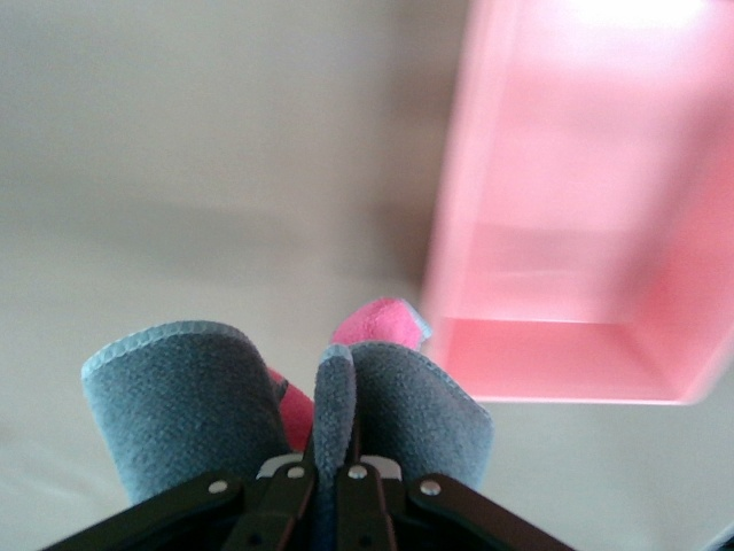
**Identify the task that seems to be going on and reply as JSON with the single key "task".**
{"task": "moving a held piece of fabric, possibly to put it in the container"}

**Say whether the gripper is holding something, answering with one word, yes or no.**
Yes

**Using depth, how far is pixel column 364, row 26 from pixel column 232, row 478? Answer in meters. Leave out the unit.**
0.302

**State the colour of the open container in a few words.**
Light pink

